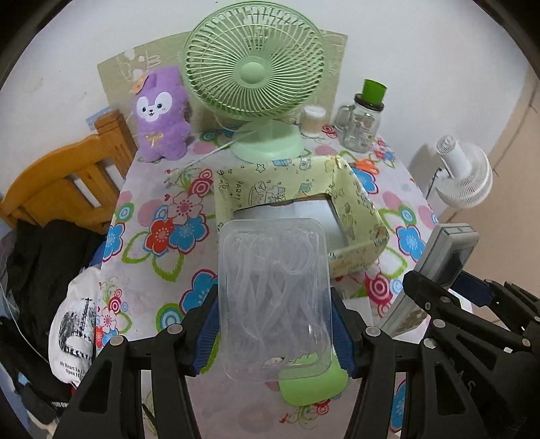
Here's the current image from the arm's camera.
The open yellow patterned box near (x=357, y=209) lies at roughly 10.7 in from the camera.
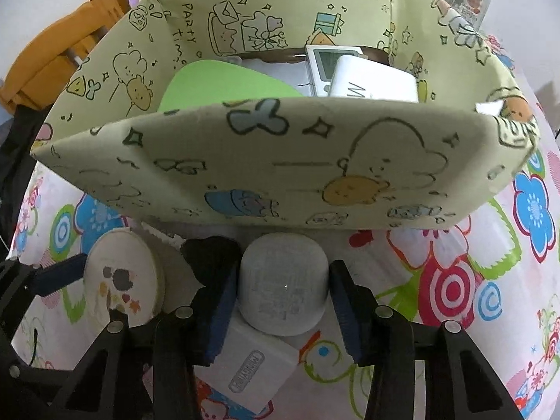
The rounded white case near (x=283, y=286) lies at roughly 4.1 in from the camera.
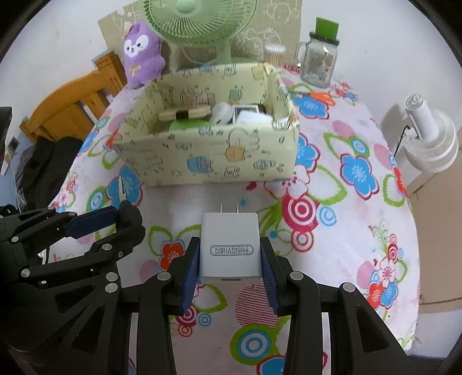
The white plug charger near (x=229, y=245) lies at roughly 4.2 in from the camera.
